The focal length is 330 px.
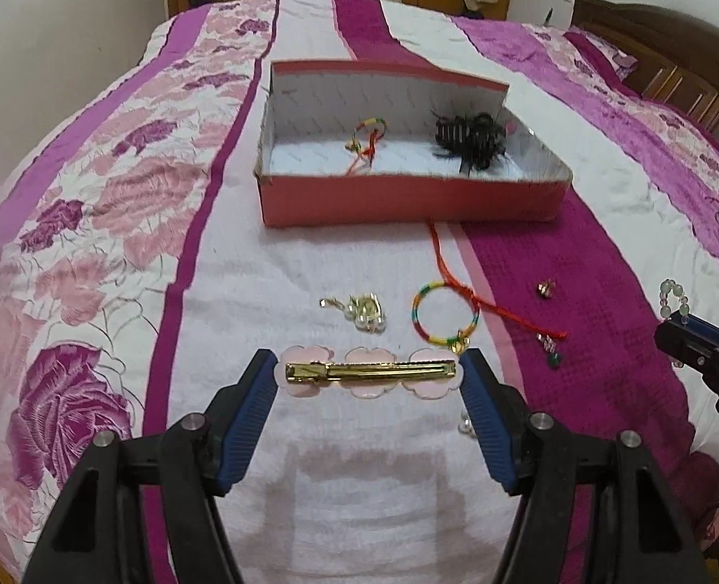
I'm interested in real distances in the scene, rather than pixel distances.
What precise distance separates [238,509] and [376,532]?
68 millimetres

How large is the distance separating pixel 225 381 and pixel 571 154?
49.3cm

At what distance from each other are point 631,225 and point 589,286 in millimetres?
159

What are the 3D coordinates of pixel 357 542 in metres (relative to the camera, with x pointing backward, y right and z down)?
(-0.124, -0.002, 0.121)

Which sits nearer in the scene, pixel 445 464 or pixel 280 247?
pixel 445 464

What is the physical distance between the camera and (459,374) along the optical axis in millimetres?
109

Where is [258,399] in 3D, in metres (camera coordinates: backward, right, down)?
(-0.096, -0.031, 0.034)

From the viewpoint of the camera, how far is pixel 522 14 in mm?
1626

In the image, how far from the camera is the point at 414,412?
165 millimetres

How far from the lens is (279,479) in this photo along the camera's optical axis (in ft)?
0.46

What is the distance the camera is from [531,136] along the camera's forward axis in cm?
29.7

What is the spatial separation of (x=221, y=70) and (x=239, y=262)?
20.30 inches

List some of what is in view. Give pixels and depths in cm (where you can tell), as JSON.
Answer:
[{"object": "gold hair clip", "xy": [370, 370], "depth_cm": 11.3}, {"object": "open red box", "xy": [413, 196], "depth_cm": 22.6}, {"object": "gold pendant", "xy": [365, 311], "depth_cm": 19.8}, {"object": "rainbow cord bracelet", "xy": [445, 317]}, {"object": "bead bracelet", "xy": [675, 295]}, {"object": "small gold earring", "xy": [545, 288], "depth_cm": 21.6}]

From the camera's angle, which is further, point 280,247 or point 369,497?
point 280,247

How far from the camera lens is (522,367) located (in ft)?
0.59

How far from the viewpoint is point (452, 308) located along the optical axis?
0.20 metres

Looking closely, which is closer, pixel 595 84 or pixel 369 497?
pixel 369 497

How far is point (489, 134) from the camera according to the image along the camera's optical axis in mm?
293
